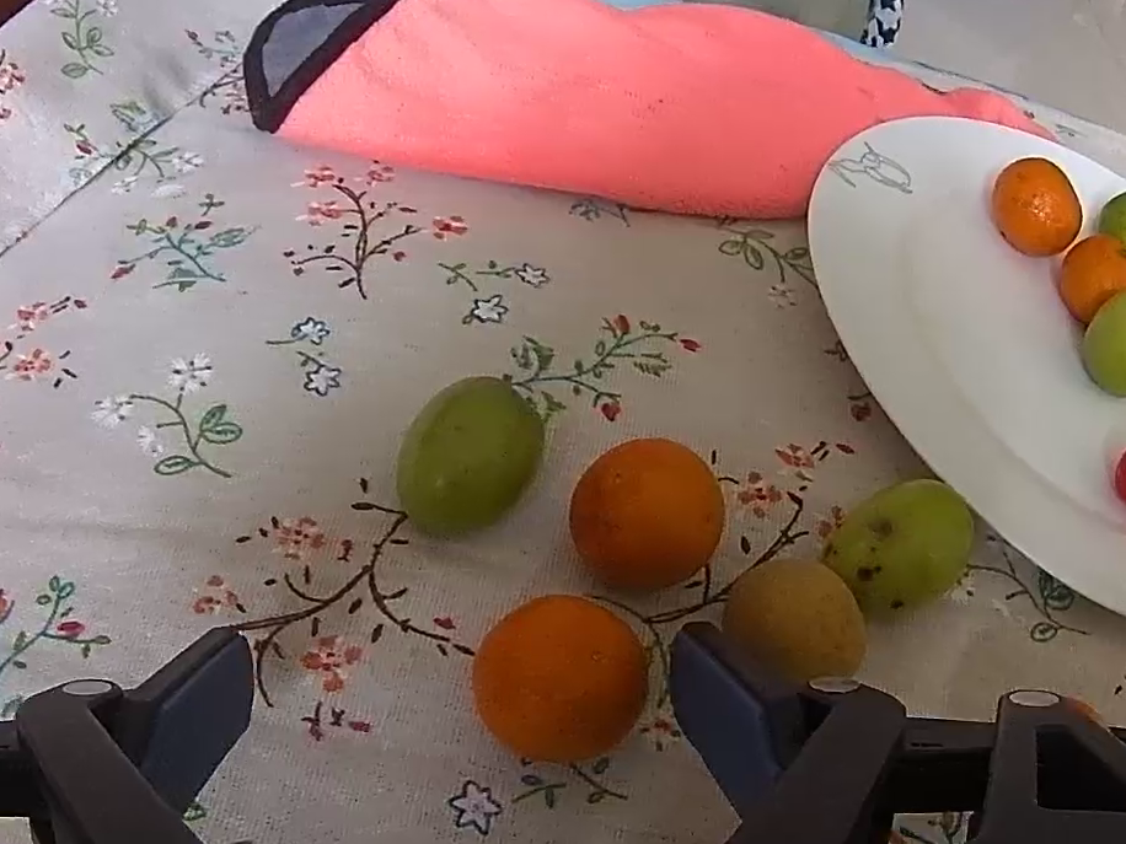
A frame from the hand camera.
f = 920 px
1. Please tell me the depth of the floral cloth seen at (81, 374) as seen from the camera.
22.3cm or so.
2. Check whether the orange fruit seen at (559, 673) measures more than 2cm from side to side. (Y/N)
Y
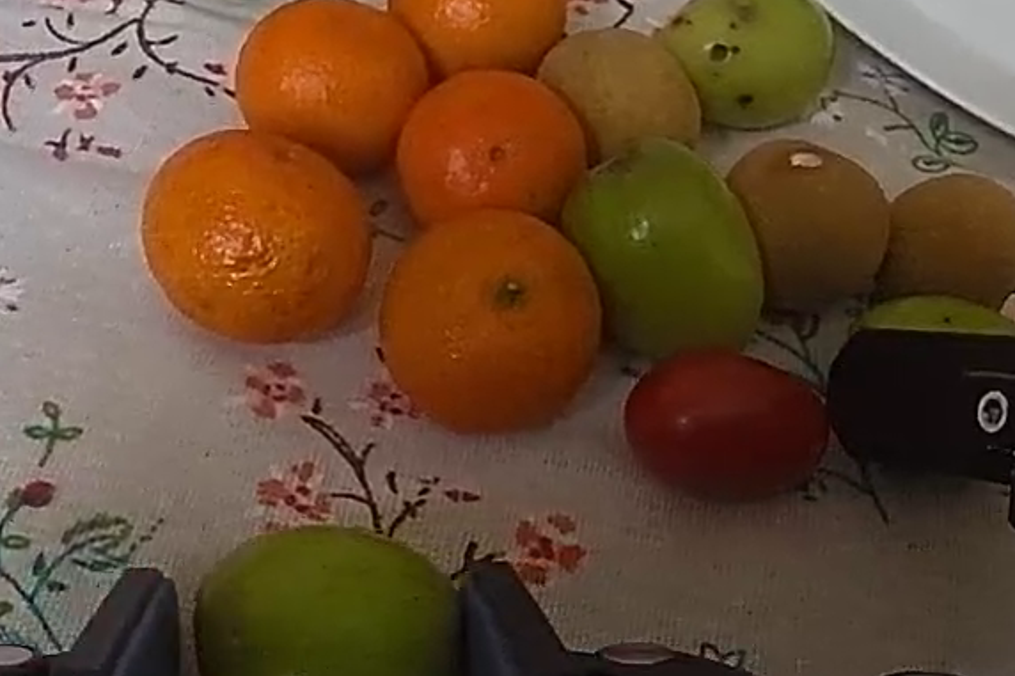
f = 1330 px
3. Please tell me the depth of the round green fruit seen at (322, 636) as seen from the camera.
14.0cm or so.
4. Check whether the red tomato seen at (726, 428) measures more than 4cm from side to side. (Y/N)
N
